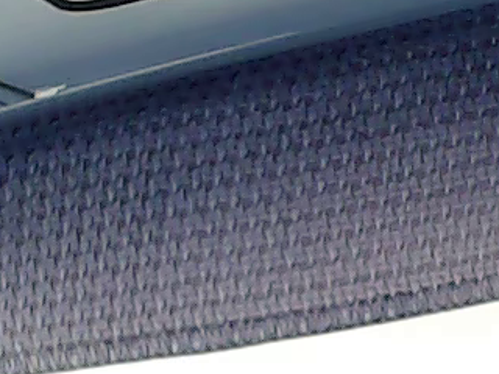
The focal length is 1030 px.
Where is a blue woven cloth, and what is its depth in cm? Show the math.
Position in the image: (390, 176)
Opposite edges: (299, 51), (347, 325)
Size in the image = sqrt((347 - 299)**2 + (325 - 51)**2) = 278 px
Actual size ~ 7.9 cm
Depth = focal length * actual size / size in the image = 1030 * 7.9 / 278 = 29.3 cm
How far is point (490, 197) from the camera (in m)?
0.290
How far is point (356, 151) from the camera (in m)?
0.290
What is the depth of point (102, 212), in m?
0.296
